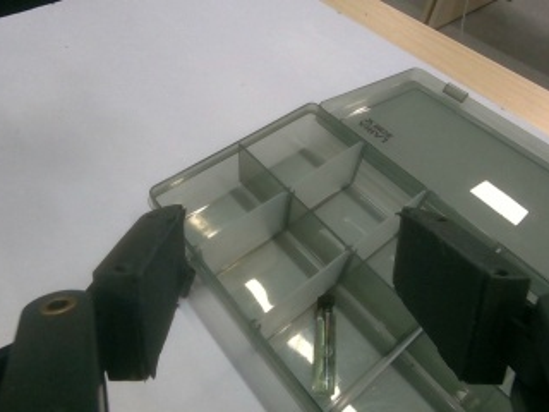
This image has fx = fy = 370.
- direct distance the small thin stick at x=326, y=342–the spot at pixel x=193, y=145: 17 cm
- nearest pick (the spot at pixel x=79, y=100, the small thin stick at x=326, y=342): the small thin stick at x=326, y=342
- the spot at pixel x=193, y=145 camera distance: 28 cm
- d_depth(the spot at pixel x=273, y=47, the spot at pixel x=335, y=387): 17 cm
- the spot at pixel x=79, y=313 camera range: 6 cm
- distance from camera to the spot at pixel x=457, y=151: 29 cm
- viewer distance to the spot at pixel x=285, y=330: 21 cm
